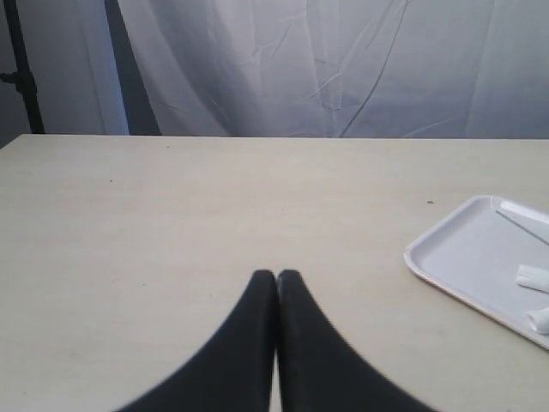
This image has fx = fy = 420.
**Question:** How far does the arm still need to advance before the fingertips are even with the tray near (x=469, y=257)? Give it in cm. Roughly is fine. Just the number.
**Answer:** 27

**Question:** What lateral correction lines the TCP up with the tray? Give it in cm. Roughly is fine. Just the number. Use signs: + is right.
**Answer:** +19

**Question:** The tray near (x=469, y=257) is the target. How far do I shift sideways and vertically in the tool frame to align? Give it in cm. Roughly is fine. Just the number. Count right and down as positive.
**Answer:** +19, +14

